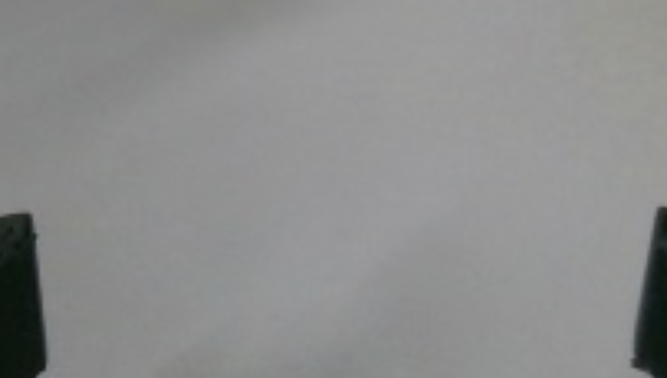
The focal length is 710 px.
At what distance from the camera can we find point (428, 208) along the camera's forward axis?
6.20 inches

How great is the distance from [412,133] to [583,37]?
0.205 ft

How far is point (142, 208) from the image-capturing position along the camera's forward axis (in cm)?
14.8

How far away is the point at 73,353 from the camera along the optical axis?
0.127 meters

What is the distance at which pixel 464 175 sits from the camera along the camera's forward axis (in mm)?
164

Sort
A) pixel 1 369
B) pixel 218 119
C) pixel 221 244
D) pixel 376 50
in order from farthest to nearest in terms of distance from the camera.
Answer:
pixel 376 50
pixel 218 119
pixel 221 244
pixel 1 369

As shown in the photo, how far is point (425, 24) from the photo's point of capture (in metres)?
0.195

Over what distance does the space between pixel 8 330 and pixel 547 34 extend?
6.44 inches

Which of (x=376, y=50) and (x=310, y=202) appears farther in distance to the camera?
(x=376, y=50)

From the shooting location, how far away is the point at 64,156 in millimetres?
154

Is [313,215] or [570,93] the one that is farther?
[570,93]

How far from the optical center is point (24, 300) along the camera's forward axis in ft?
0.267

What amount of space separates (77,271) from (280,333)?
42mm

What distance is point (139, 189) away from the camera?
0.151 meters

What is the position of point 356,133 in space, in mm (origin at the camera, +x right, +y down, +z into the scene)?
(5, -13, 168)

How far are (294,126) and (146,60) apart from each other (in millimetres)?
42

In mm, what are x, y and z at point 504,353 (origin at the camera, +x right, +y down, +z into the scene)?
(32, 31, 138)

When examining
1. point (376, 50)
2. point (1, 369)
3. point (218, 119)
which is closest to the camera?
point (1, 369)

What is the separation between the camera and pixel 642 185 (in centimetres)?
16.9

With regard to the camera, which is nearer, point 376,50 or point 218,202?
point 218,202

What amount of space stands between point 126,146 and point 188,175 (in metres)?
0.017

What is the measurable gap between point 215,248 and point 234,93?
0.146 ft

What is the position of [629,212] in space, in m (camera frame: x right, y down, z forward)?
(0.065, 0.005, 0.164)
